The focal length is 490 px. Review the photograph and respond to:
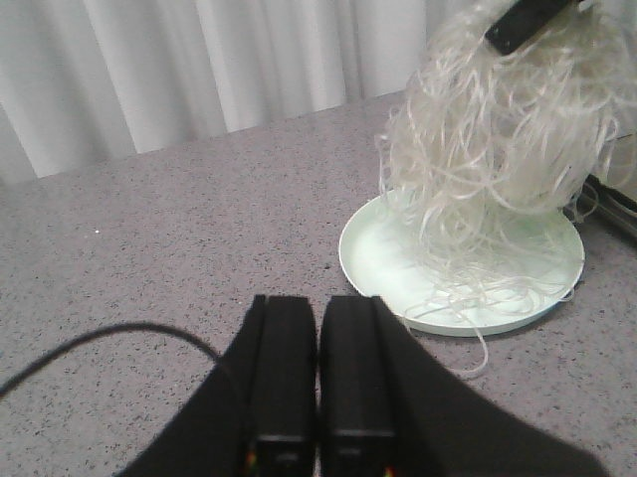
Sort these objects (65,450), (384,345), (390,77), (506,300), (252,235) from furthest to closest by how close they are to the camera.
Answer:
(390,77) → (252,235) → (506,300) → (65,450) → (384,345)

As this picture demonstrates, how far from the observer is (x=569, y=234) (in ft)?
1.262

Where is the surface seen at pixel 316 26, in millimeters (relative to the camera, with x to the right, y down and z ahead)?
(-4, -252, 650)

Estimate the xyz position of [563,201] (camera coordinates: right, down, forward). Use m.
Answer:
(0.159, -0.010, 0.320)

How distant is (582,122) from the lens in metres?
0.286

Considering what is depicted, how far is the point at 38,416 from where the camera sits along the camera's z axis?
338 mm

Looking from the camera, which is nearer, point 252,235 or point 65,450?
point 65,450

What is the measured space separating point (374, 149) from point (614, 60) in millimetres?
329

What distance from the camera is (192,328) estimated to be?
1.264ft

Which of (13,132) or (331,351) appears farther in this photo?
(13,132)

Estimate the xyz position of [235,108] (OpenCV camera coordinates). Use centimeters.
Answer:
(-11.8, -15.1, 68.7)

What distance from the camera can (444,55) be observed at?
31.6cm

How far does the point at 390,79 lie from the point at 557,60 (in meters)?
0.467

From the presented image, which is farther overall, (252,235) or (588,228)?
(252,235)

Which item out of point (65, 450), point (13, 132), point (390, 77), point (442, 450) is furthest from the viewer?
point (390, 77)

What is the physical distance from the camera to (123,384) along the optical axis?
13.78 inches

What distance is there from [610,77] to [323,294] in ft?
0.801

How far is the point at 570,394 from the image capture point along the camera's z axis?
0.294 metres

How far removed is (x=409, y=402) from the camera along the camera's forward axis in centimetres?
7.2

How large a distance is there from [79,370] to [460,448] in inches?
14.67

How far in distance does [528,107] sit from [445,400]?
0.856ft

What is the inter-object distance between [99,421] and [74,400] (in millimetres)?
31

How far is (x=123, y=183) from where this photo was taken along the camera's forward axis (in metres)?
0.616
